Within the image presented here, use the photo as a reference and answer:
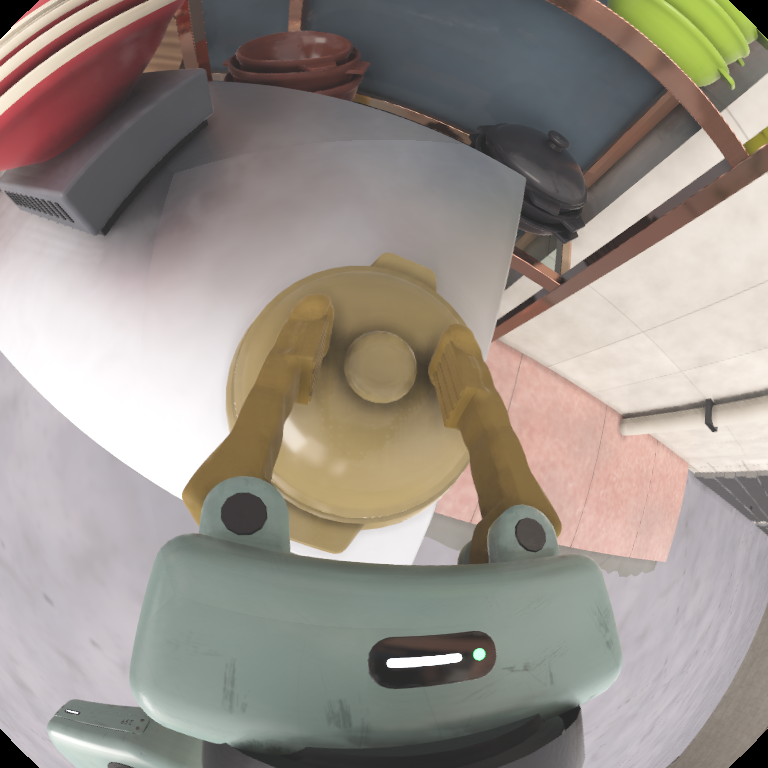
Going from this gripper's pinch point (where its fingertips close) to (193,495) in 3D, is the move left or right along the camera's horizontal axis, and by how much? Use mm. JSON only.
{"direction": "left", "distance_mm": 40}

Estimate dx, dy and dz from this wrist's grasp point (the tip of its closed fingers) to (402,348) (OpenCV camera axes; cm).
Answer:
(0.8, 0.5, -0.5)

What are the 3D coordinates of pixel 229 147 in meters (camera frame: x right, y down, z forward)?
(-0.181, -0.278, 0.259)

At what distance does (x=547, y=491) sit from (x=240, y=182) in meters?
1.41

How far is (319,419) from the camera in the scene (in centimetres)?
13.7

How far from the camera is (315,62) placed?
322 mm

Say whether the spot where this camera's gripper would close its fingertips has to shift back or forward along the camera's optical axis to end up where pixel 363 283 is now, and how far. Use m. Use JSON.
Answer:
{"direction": "forward", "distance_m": 0.027}

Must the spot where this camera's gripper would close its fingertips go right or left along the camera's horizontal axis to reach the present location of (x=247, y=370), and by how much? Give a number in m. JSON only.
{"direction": "left", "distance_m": 0.071}

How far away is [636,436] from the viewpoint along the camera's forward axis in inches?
52.15

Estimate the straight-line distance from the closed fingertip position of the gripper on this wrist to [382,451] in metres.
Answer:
0.05

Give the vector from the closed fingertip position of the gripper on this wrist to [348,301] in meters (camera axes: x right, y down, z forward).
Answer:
(-0.018, -0.022, 0.018)

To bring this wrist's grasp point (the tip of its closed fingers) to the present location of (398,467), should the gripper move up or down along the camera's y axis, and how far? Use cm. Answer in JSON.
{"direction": "down", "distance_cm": 5.9}

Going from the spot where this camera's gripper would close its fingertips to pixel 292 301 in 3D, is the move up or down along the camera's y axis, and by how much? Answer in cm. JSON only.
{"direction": "up", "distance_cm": 2.4}

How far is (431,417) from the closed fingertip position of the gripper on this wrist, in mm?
44

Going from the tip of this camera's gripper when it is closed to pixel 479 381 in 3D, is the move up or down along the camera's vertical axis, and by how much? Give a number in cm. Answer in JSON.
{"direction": "down", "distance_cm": 1.9}

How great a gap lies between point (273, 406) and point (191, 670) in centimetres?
6.5

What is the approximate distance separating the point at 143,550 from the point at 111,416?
3.855ft

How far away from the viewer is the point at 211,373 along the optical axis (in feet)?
0.72

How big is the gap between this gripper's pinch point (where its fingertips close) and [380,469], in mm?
60

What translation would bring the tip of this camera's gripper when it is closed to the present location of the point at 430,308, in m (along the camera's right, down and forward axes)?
(0.025, -0.022, 0.032)
